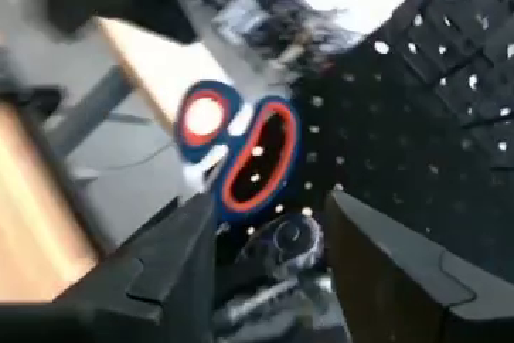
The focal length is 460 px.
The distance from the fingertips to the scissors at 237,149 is 18.1 cm.
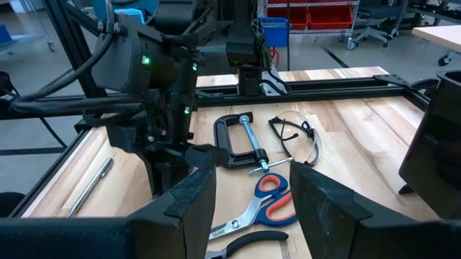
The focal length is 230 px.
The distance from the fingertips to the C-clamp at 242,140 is 33.2 cm.
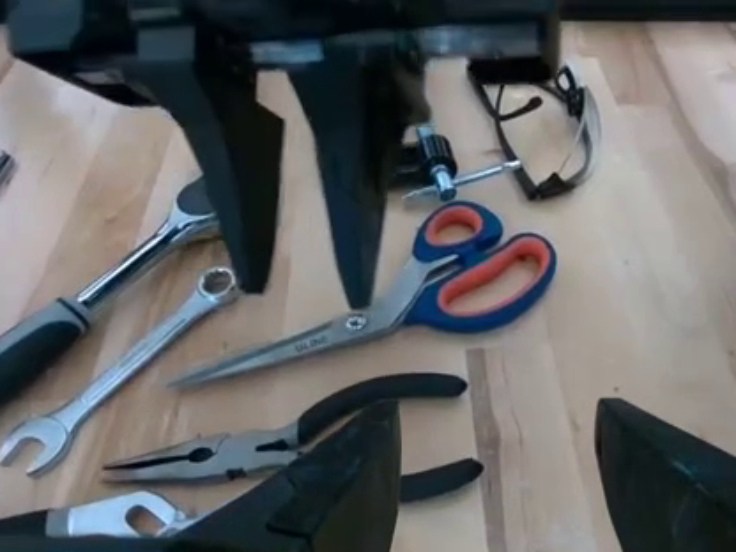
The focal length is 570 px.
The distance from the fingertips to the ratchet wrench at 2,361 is 24.8 cm.
